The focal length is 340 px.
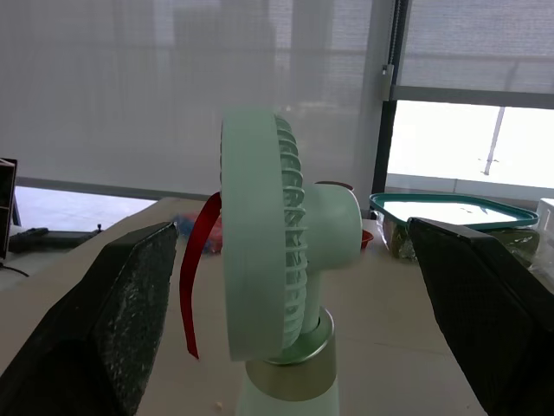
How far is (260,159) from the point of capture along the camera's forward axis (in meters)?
0.113

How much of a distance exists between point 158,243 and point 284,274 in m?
0.046

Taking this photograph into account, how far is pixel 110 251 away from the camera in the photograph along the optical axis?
72 millimetres

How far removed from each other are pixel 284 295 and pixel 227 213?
0.036m

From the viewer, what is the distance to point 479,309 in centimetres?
7.0

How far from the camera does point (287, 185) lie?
11.7 centimetres

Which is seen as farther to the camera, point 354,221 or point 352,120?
point 352,120

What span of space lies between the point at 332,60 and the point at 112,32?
0.517m

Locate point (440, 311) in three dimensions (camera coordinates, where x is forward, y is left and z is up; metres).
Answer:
(0.087, -0.042, -0.027)

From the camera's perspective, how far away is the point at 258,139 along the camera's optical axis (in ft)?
0.379

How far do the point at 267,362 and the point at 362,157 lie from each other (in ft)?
2.176

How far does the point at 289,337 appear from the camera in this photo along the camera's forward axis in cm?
13.8

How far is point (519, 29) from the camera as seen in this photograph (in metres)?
0.669

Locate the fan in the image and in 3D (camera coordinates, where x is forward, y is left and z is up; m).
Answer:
(286, 286), at (0.119, -0.003, -0.028)

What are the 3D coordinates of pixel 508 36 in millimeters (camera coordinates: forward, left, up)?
(674, -463, 337)

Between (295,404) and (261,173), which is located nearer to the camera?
(261,173)

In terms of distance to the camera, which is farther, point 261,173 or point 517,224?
point 517,224

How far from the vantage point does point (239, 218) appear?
0.111 meters
